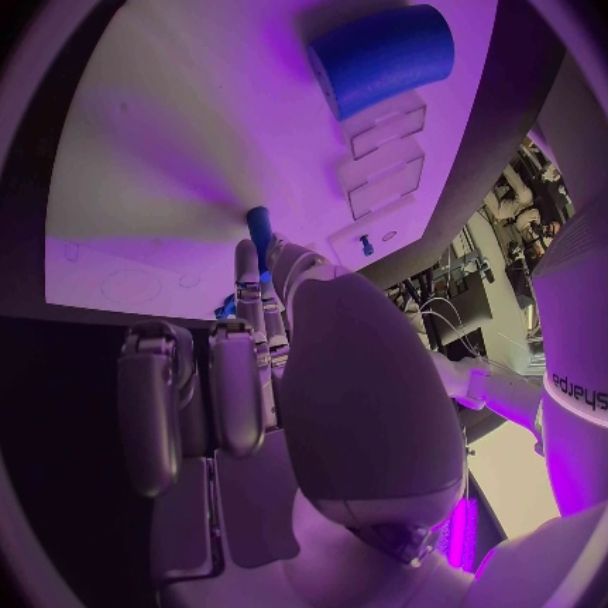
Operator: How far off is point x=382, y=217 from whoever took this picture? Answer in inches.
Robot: 7.9 inches.
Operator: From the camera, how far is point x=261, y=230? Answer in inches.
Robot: 5.2 inches from the camera.
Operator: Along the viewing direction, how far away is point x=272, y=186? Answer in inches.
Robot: Point x=272, y=186 sits about 5.0 inches away.
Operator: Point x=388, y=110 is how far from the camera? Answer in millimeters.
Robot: I'd say 89 millimeters.
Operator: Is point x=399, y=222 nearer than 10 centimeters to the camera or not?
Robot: no
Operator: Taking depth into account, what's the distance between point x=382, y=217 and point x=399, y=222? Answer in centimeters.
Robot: 4.7 centimeters or so.
